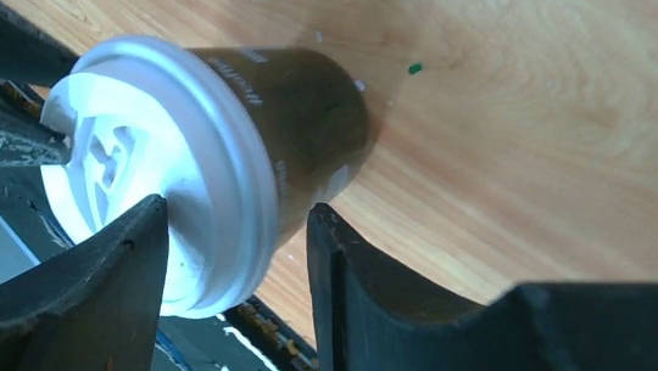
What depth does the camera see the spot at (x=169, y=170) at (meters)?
0.133 meters
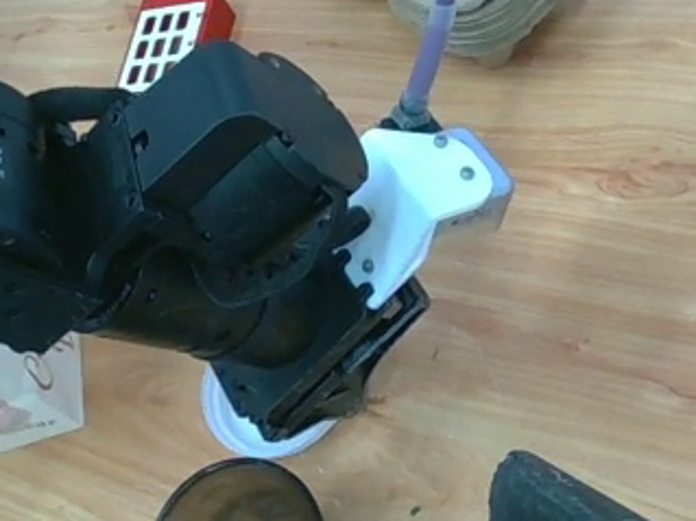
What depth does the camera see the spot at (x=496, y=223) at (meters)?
0.407 meters
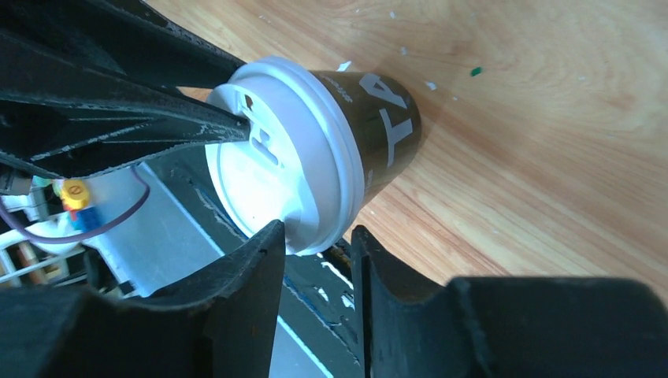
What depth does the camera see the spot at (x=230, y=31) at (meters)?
0.288 meters
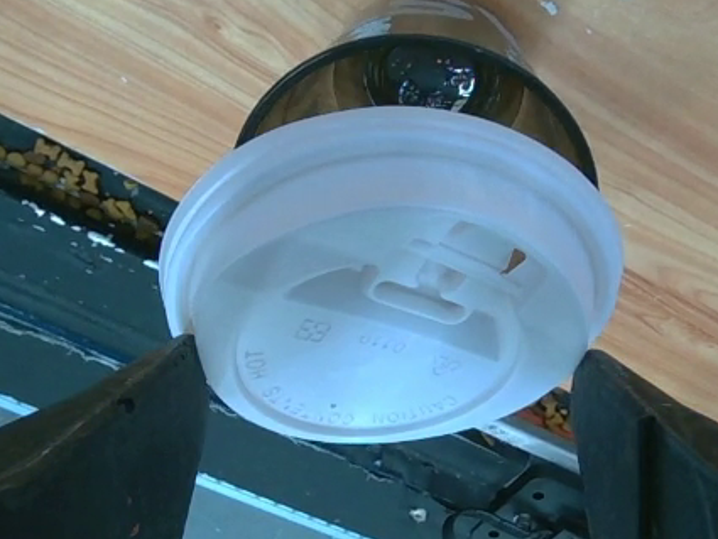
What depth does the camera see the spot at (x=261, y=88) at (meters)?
0.261 meters
